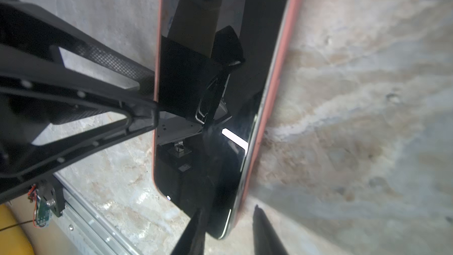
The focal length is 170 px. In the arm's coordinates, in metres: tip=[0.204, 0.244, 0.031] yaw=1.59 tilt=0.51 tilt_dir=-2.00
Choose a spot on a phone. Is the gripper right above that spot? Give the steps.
Phone: at (227, 14)
Where the gripper would land: (231, 210)
Offset right in the image ~ -0.003 m
Offset up in the image ~ 0.098 m
Image right, in the arm's axes = (cos(yaw), sin(yaw)) = (cos(1.59), sin(1.59)) = (-0.019, 1.000)
Image up, in the arm's axes = (-sin(yaw), cos(yaw)) = (-1.000, -0.019)
Move = offset right * image right + offset up * image up = -0.003 * (-0.019, 1.000) + 0.098 * (-1.000, -0.019) = (-0.098, -0.005) m
New position = tip + move = (0.204, 0.244) + (-0.098, -0.005) = (0.106, 0.239) m
Distance to move = sqrt((-0.098)**2 + (-0.005)**2) = 0.098 m
Lined up (within 0.02 m)? 0.098 >= 0.02, so no
